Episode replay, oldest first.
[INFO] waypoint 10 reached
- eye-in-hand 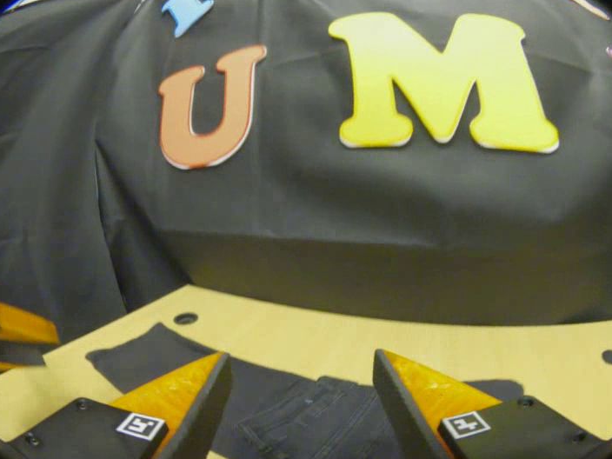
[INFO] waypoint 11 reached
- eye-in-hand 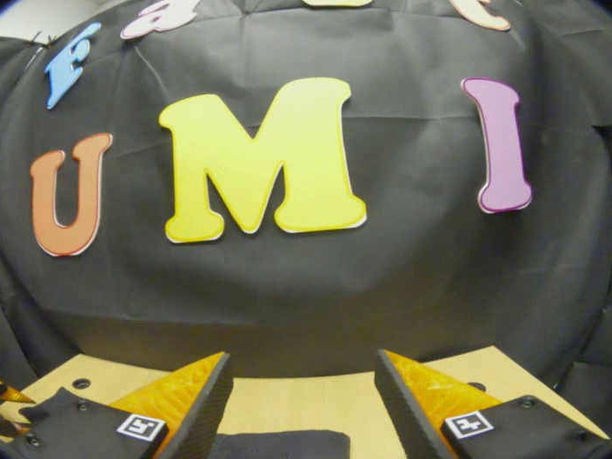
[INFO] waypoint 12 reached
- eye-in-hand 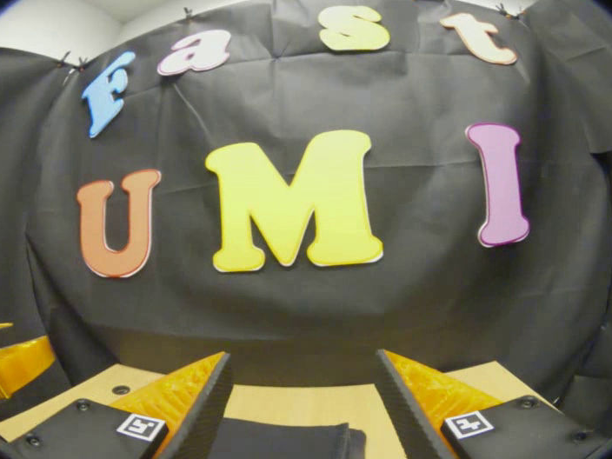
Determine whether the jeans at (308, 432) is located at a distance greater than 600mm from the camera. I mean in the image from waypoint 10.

no

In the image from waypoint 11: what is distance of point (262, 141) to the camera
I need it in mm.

It's about 467mm away.

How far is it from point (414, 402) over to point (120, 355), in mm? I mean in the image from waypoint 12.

roughly 743mm

